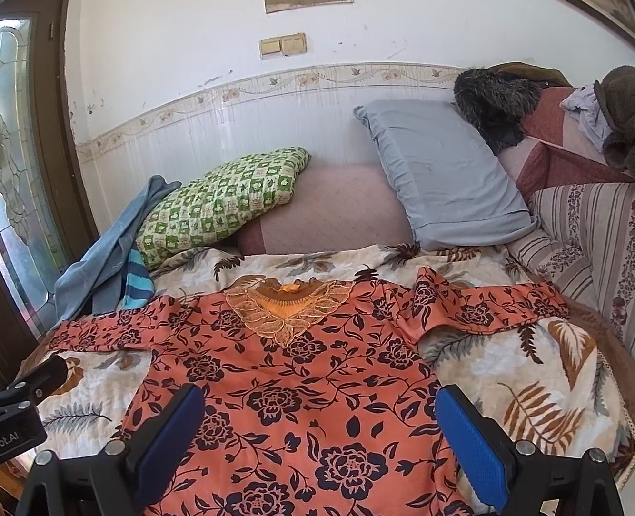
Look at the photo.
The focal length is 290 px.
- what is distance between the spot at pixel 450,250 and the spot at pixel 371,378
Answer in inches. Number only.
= 17.8
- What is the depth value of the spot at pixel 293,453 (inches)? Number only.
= 11.4
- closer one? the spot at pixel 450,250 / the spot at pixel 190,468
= spot at pixel 190,468
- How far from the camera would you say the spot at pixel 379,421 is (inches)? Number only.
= 12.2
